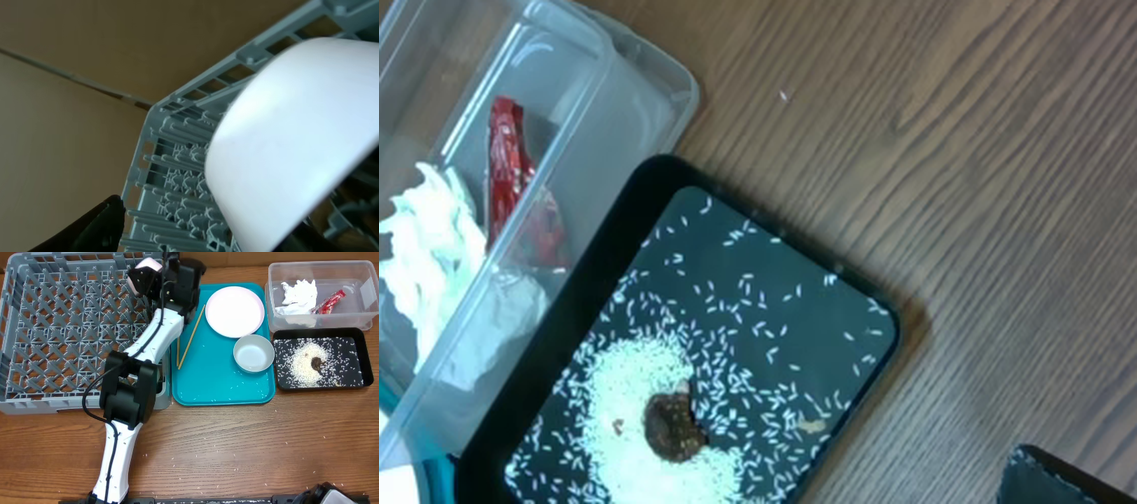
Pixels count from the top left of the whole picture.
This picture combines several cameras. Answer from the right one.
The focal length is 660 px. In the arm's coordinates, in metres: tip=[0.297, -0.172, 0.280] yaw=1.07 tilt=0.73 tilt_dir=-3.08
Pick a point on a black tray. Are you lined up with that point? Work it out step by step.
Black tray: pixel (826, 315)
Where the gripper would land if lowered straight down: (915, 388)
Offset right in the picture ≈ -0.047 m
Offset up in the picture ≈ 0.040 m
Picture right, in the arm's axes = (cos(yaw), sin(yaw)) = (cos(1.07), sin(1.07)) = (0.480, 0.877)
Picture up, in the arm's axes = (-sin(yaw), cos(yaw)) = (-0.877, 0.480)
Move = offset right · picture right + offset up · picture up = -0.047 · (0.480, 0.877) + 0.040 · (-0.877, 0.480) = (-0.058, -0.022) m
New position = tip + move = (0.297, -0.172) + (-0.058, -0.022) = (0.239, -0.194) m
Distance to move = √((-0.058)² + (-0.022)²) = 0.062 m
Lined up (within 0.02 m)? 0.062 ≥ 0.02, so no
